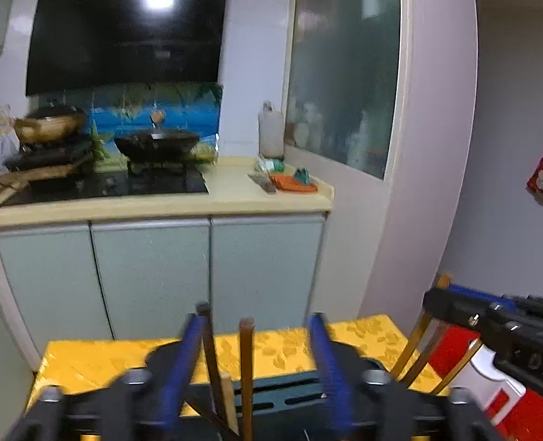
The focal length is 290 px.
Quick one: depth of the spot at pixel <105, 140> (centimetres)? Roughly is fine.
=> 113 centimeters
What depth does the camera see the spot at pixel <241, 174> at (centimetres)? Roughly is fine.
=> 119 centimeters
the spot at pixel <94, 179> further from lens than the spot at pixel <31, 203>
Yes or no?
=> yes
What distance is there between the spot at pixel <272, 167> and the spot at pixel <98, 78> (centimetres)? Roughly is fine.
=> 85 centimeters
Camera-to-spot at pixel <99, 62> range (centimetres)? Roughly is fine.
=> 90 centimeters
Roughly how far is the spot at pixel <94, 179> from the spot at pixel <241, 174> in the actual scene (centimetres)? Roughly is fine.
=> 59 centimeters
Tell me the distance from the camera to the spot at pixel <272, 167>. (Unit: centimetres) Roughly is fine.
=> 128 centimeters
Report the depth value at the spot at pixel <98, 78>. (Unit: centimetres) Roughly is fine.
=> 92 centimeters
